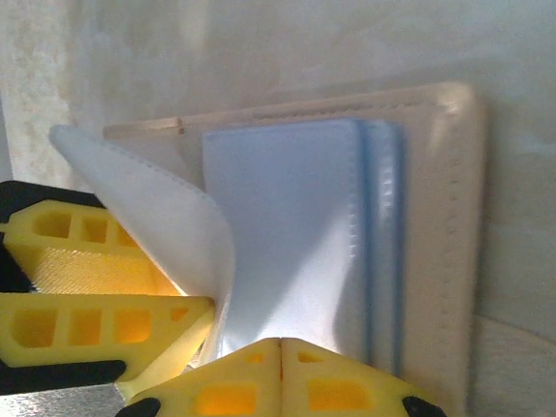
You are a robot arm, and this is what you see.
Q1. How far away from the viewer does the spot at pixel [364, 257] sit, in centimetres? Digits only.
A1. 8.1

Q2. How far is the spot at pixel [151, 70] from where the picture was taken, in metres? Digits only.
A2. 0.153

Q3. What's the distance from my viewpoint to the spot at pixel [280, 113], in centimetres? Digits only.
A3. 10.2

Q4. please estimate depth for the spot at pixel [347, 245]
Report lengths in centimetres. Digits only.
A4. 8.3

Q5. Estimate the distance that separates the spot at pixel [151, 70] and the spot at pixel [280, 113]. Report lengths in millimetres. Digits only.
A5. 79

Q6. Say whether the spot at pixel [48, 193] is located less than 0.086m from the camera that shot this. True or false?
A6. false

